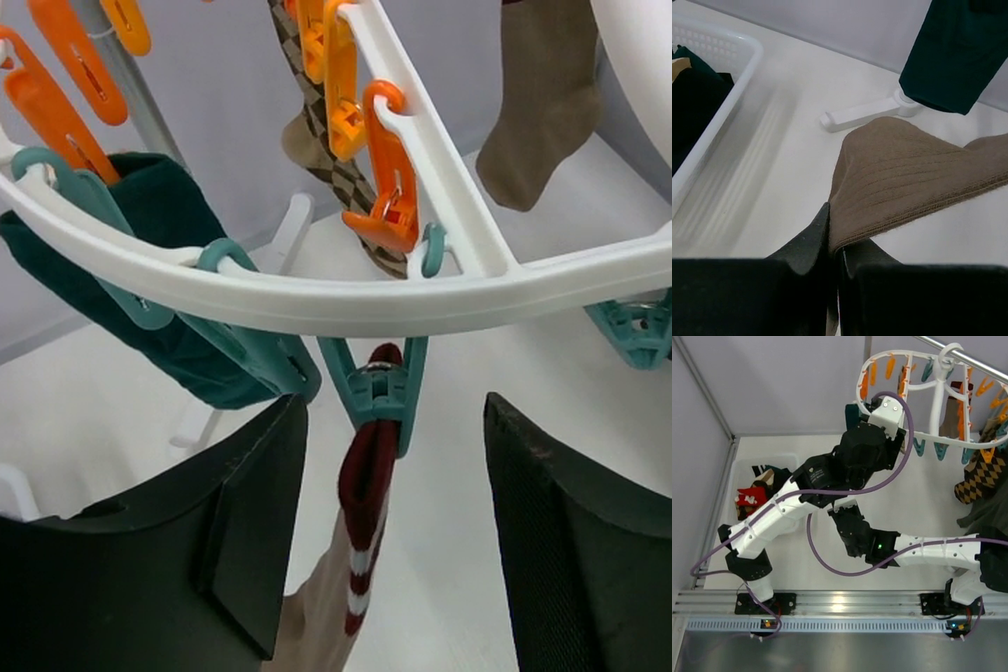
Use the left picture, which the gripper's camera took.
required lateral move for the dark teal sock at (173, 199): left
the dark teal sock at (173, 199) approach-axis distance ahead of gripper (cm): 10.7
